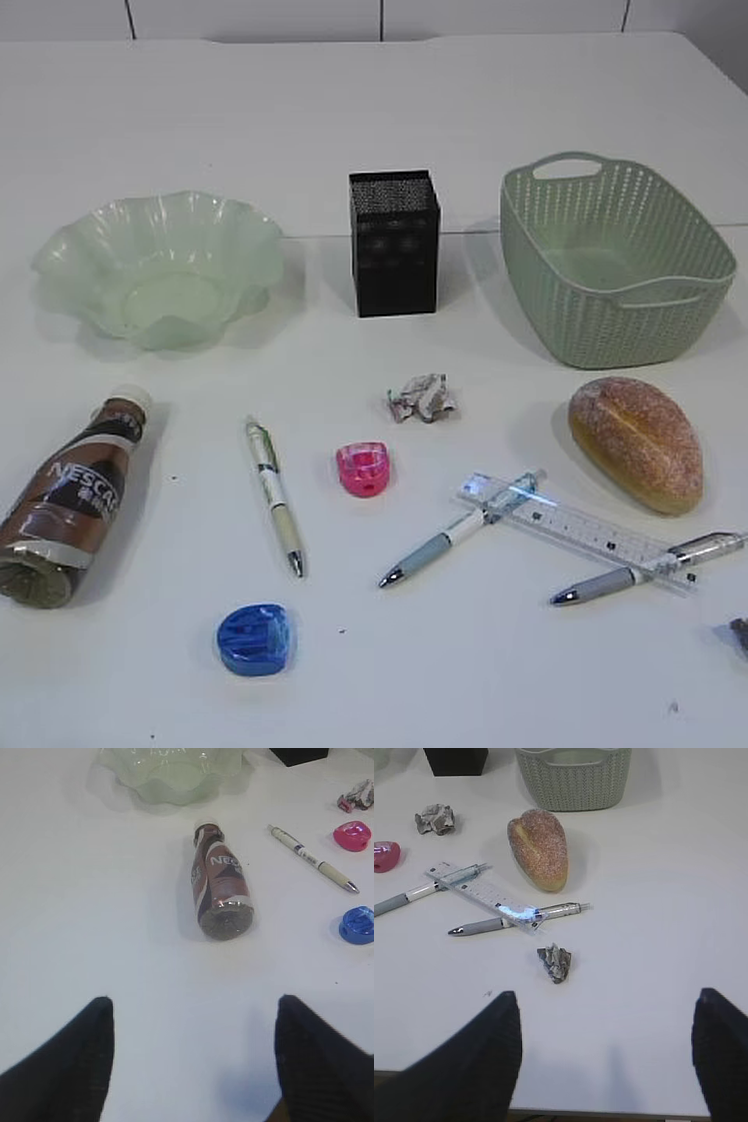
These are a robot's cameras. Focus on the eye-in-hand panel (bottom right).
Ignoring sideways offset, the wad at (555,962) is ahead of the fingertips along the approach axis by 0.21m.
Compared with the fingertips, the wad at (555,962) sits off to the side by 0.04m left.
